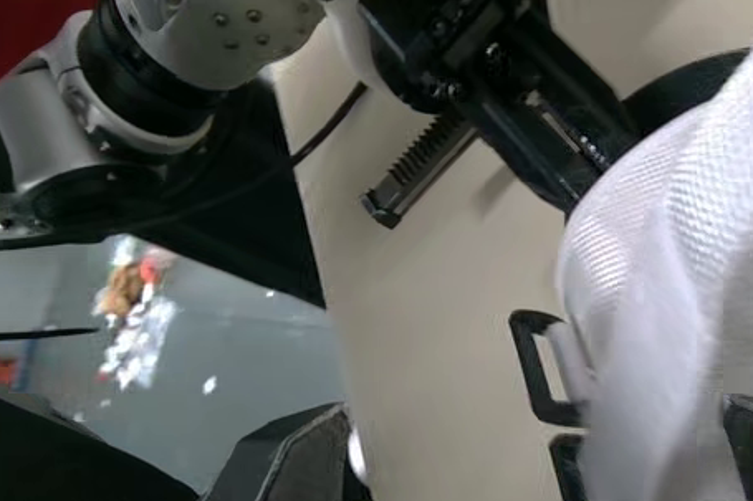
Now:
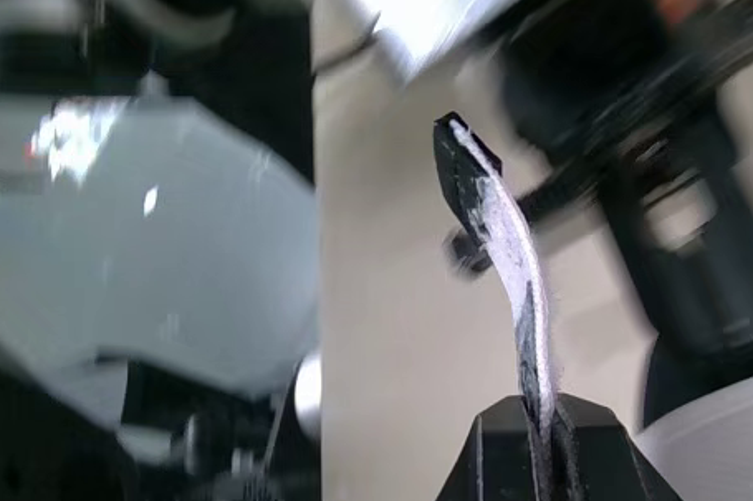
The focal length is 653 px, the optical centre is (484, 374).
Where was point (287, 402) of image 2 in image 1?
[344, 464]
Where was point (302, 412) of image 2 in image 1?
[358, 466]
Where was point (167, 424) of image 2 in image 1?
out of view
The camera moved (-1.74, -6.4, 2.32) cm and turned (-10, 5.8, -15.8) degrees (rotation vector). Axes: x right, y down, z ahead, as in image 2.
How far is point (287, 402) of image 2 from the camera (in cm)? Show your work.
In image 1: (344, 464)
Lens distortion: small
With the camera's turn undone = (344, 464) rotated by (10, -5.8, 15.8) degrees = (270, 300)
Parallax in y = 300 − 402 = -102 px
Pixels from centre = 300 − 374 = -74 px
Depth = (focal length × move down − pixels from centre × move ahead) ÷ parallax = (653 × (-6.4) − (-74) × 2.32) ÷ (-102) = (-4179.2 − (-171.68)) ÷ (-102) = -4007.52 ÷ (-102) = 39.3 cm
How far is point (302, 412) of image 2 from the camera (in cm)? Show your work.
In image 1: (358, 466)
Lens distortion: small
With the camera's turn undone = (358, 466) rotated by (10, -5.8, 15.8) degrees = (284, 306)
Parallax in y = 306 − 412 = -106 px
Pixels from centre = 306 − 374 = -68 px
Depth = (focal length × move down − pixels from centre × move ahead) ÷ parallax = (653 × (-6.4) − (-68) × 2.32) ÷ (-106) = (-4179.2 − (-157.76)) ÷ (-106) = -4021.44 ÷ (-106) = 37.9 cm
